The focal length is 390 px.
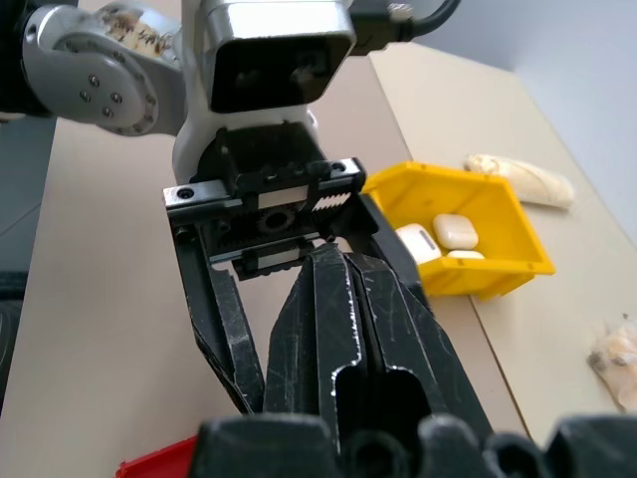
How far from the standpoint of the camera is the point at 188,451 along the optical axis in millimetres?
230

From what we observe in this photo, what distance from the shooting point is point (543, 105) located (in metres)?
0.732

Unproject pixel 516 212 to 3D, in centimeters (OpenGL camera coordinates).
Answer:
(21.7, 2.8, -41.6)

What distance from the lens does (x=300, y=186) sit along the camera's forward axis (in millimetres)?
138

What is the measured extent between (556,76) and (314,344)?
0.847m

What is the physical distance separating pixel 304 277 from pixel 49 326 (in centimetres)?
25.1

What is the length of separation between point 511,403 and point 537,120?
1.871 ft

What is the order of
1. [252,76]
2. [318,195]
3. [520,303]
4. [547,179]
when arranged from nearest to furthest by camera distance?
[252,76] → [318,195] → [520,303] → [547,179]

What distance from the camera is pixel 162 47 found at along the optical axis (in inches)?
7.43

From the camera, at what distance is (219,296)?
123mm

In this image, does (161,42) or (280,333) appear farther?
(161,42)

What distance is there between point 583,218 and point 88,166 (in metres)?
0.656

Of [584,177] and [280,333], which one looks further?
[584,177]

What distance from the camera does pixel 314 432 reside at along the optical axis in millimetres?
46

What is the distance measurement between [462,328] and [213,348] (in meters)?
0.326

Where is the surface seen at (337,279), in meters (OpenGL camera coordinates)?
(0.005, -0.008, -0.074)

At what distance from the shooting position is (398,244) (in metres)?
0.145

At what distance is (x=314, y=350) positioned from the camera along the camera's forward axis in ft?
0.203

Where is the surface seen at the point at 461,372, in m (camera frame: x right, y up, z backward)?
(0.023, -0.021, -0.061)

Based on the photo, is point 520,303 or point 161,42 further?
point 520,303

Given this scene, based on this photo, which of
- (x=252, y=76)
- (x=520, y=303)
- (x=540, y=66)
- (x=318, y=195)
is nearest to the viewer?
(x=252, y=76)

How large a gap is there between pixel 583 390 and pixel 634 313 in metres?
0.185

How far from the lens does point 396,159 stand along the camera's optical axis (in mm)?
489
